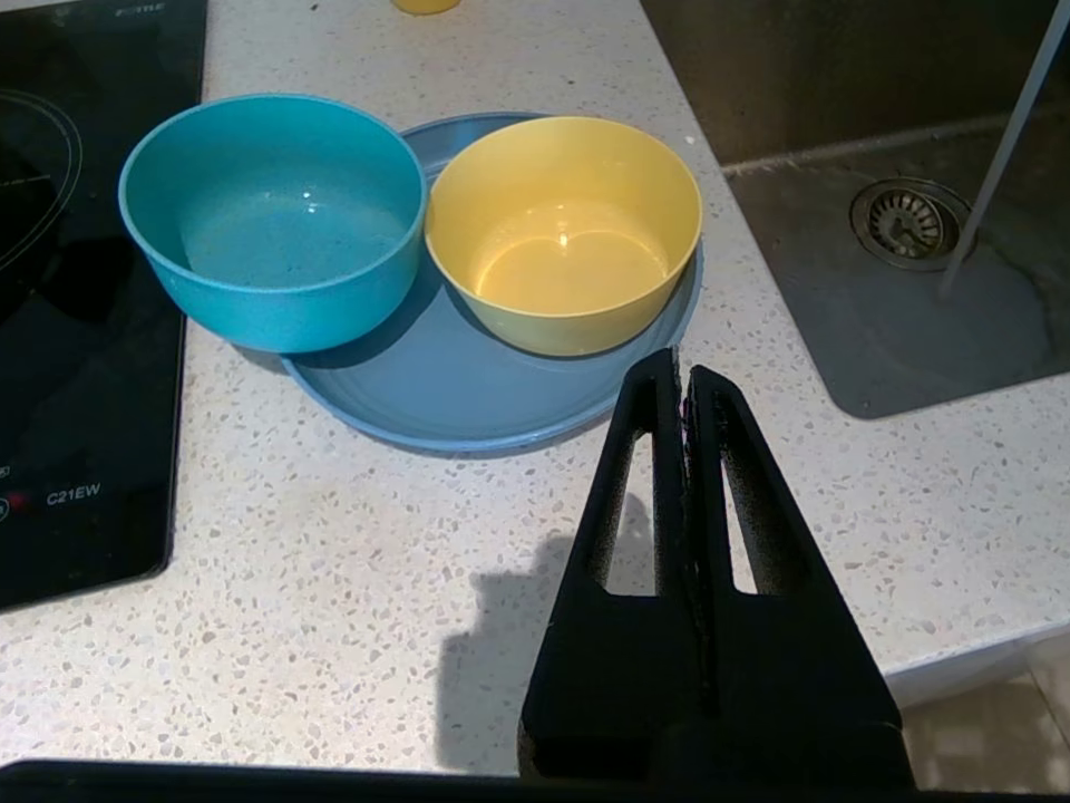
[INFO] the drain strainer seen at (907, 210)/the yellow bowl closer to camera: the yellow bowl
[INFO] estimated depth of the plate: 12.6 inches
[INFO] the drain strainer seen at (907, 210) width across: 3.8 inches
